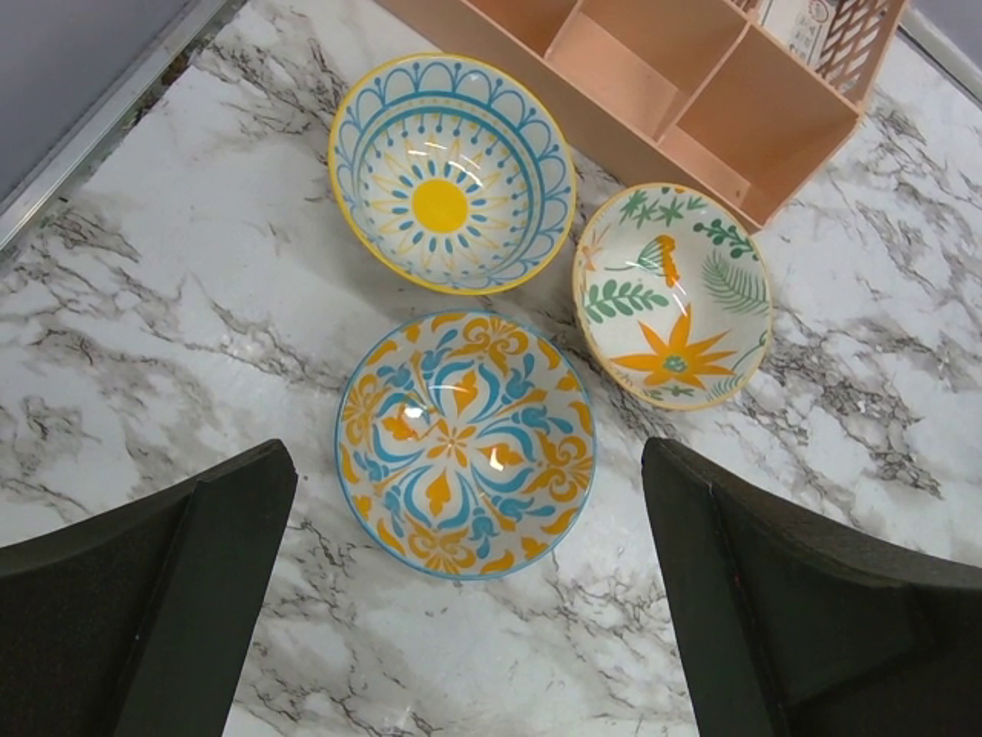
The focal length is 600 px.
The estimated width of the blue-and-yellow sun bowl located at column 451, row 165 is 12 centimetres.
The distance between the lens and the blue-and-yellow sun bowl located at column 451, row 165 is 33 centimetres.
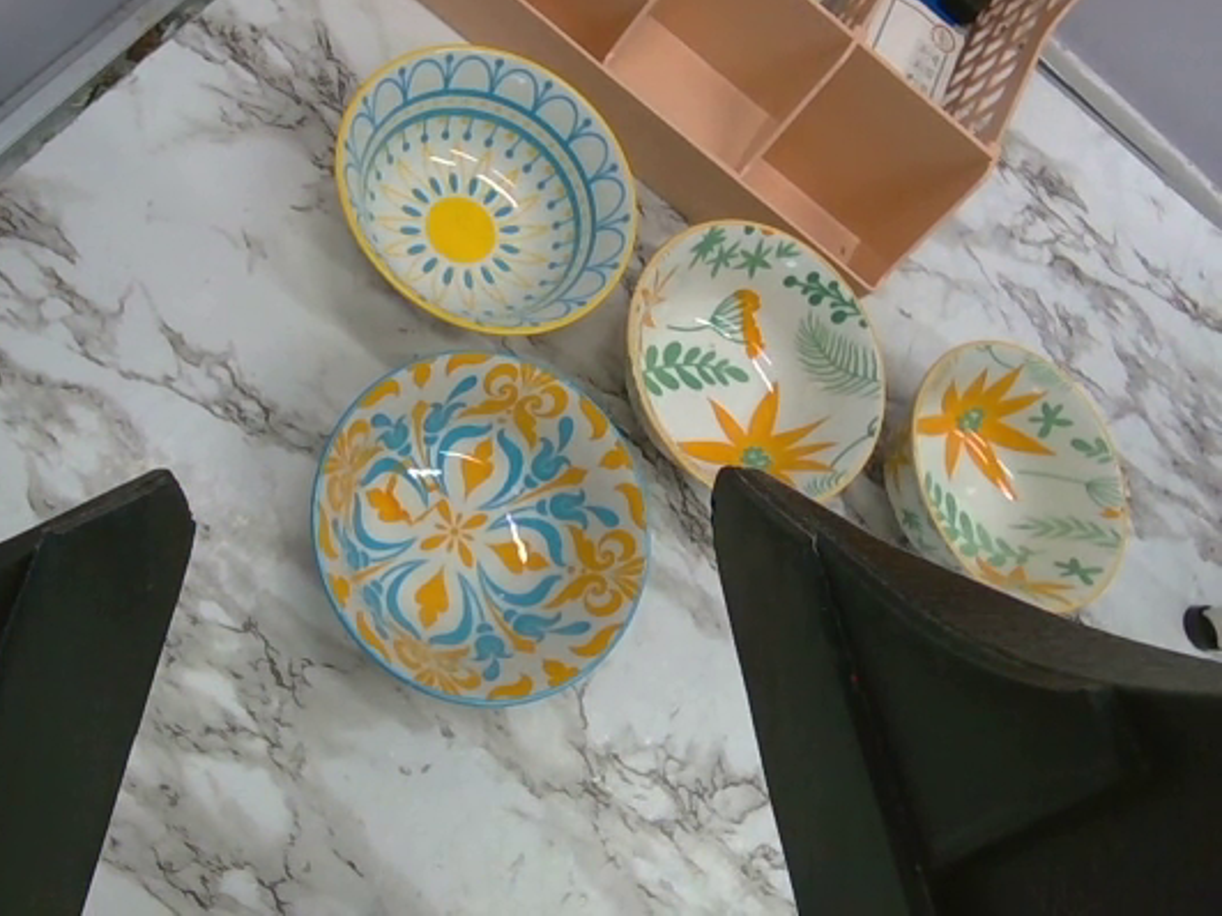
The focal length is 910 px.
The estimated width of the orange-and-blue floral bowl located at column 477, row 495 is 12 centimetres.
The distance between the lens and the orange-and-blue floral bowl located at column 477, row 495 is 36 centimetres.
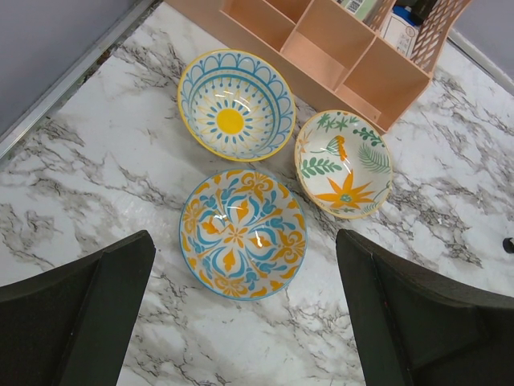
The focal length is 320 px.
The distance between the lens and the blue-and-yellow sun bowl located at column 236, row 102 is 36 centimetres.
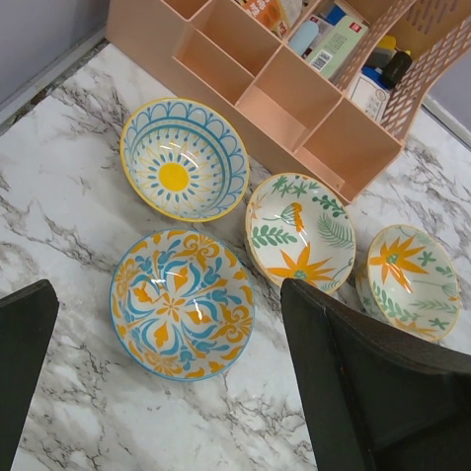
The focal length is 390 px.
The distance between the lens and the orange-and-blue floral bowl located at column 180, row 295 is 35 centimetres.
